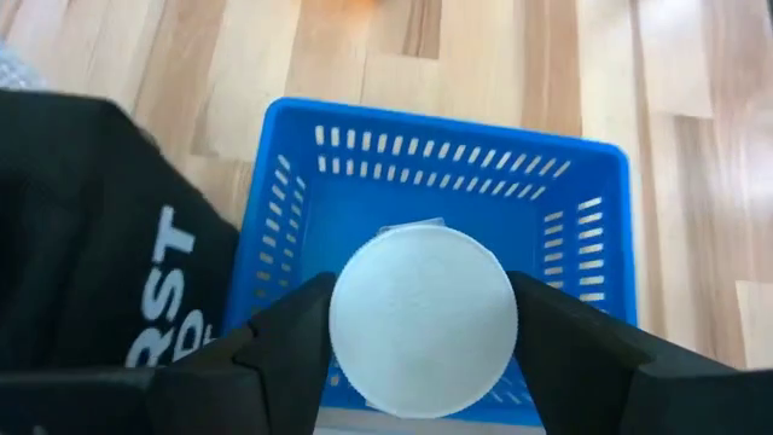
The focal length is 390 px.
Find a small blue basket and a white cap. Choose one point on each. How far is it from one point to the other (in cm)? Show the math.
Small blue basket: pixel (364, 169), depth ≈ 19.8 cm
White cap: pixel (425, 312), depth ≈ 9.0 cm
Offset in the image plane ≈ 5.2 cm
Depth offset = 19.8 - 9.0 = 10.8 cm
Straight-line distance = √(offset in the image plane² + depth offset²) = √(5.2² + 10.8²) = 12.0 cm
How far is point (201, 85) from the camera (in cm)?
22.0
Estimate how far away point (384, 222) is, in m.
0.21
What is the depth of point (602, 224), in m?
0.17
